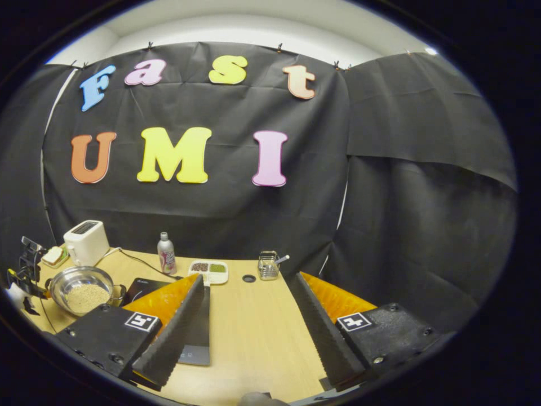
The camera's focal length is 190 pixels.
[request] How far back from the lens is the surface at 128,113?
a) 14.5 in
b) 41.0 in
c) 24.4 in
d) 68.9 in
[reply] c
[request] How far into the scene is the surface at 106,247, counting from the camera?
a) 9.8 in
b) 22.9 in
c) 15.0 in
d) 6.4 in
[reply] b
[request] What's the 3D distance the surface at 385,261 to the surface at 327,148?
a) 26.9 in
b) 12.2 in
c) 59.0 in
[reply] a
[request] Measure the surface at 275,233 to the surface at 216,150, straight line.
a) 14.4 in
b) 21.6 in
[reply] b
[request] Who's farther from the camera here, the surface at 351,137 or the surface at 385,261?
a) the surface at 385,261
b) the surface at 351,137
[reply] b
[request] Let me know whether the surface at 216,150 is farther from the camera than 69 in.
a) Yes
b) No
[reply] b
[request] What's the distance to the surface at 327,148 from the camera position?
a) 22.7 in
b) 9.5 in
c) 14.7 in
d) 35.2 in
[reply] d
